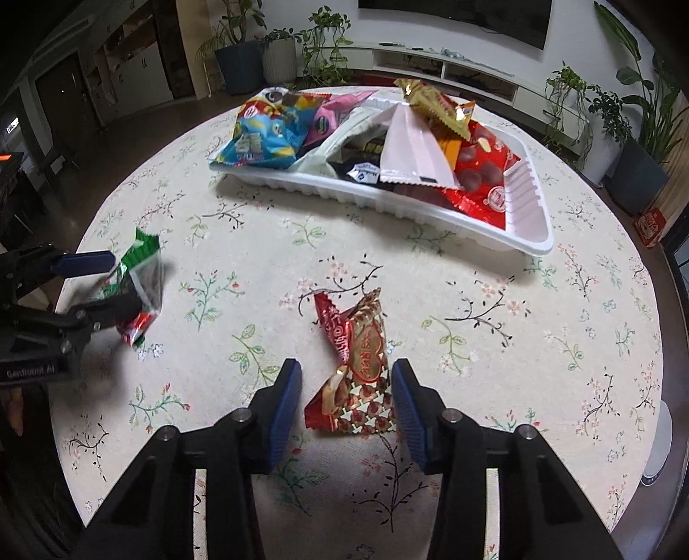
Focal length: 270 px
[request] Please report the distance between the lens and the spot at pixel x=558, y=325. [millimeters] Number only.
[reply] 139
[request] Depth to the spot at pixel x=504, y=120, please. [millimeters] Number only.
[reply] 311
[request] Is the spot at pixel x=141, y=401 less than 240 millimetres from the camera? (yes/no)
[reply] yes
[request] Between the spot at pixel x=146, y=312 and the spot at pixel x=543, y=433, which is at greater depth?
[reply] spot at pixel x=146, y=312
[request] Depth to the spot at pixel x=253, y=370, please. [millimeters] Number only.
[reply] 129
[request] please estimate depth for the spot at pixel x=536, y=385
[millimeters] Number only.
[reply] 121
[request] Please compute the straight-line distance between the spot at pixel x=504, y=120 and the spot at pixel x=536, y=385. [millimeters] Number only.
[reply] 432
